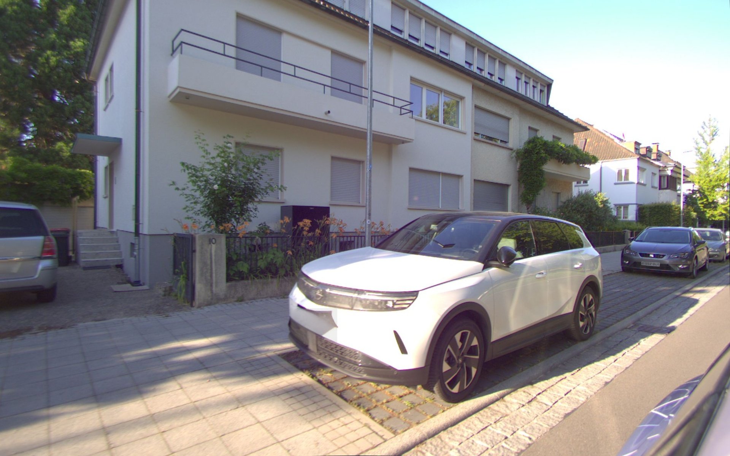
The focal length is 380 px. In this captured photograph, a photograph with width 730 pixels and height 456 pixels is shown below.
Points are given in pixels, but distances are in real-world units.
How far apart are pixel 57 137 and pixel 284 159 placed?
22.8 meters

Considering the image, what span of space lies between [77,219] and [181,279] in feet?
48.6

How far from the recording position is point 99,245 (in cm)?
1074

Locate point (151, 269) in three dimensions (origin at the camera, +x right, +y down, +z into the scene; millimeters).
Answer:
(-4494, 957, 8112)

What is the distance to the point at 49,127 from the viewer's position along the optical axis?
803 inches

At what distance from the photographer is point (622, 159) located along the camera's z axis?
3255 cm

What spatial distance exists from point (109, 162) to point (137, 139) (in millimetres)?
5102

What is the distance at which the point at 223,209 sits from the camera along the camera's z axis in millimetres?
7500

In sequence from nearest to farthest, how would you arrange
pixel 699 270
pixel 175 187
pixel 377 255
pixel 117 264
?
pixel 377 255 < pixel 175 187 < pixel 117 264 < pixel 699 270

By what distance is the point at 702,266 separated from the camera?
1288 cm

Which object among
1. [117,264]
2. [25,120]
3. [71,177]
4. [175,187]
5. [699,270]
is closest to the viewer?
[175,187]

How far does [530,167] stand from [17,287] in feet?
58.9

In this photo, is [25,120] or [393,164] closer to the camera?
[393,164]

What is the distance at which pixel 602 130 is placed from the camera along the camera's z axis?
35.4m

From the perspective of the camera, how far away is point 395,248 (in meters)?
4.15

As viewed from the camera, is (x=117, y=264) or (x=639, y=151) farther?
(x=639, y=151)

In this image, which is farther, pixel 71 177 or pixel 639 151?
pixel 639 151

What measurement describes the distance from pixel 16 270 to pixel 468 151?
46.4 feet

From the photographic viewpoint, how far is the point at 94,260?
10.2 m

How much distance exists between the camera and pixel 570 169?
20300 millimetres

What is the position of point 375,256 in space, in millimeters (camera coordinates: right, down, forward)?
(155, 314, 3703)

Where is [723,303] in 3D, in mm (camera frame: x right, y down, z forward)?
(6947, 1466, 7222)

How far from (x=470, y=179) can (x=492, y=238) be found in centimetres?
1230
